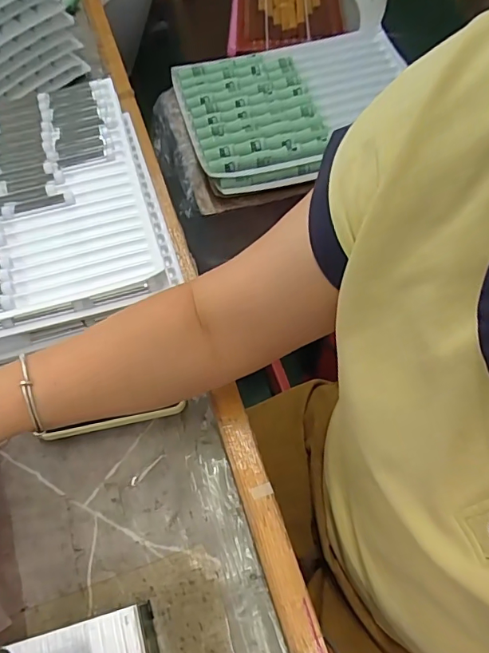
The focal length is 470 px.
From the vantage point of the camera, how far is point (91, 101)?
22.34 inches

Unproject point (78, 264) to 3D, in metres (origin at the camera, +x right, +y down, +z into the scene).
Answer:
(-0.161, -0.057, 0.448)

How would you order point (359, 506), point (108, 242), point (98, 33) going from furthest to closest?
point (98, 33) > point (108, 242) > point (359, 506)

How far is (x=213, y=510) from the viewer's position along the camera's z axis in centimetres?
40.5

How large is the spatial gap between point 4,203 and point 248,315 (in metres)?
0.316

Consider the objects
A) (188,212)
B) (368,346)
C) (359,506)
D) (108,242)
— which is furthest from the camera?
(188,212)

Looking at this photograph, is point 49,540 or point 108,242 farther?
point 108,242

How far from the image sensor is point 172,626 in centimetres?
35.6

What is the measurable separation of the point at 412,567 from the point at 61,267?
0.394 m

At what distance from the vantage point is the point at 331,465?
1.446ft

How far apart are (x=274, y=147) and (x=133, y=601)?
0.765m

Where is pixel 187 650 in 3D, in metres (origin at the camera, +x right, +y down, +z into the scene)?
(-0.046, 0.262, 0.348)

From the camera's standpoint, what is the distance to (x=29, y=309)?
41.4 centimetres

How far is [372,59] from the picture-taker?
1.030 m

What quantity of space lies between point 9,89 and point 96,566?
0.634 metres

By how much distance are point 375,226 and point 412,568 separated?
24.7 cm

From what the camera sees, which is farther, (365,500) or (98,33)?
(98,33)

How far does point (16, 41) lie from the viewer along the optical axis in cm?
64.0

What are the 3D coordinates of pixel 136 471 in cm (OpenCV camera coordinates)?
(-10.3, 13.9, 42.5)

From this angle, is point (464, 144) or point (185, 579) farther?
point (185, 579)

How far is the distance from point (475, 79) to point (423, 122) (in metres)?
0.023

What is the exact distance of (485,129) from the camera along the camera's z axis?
0.670 ft

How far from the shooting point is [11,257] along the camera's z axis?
45.2cm
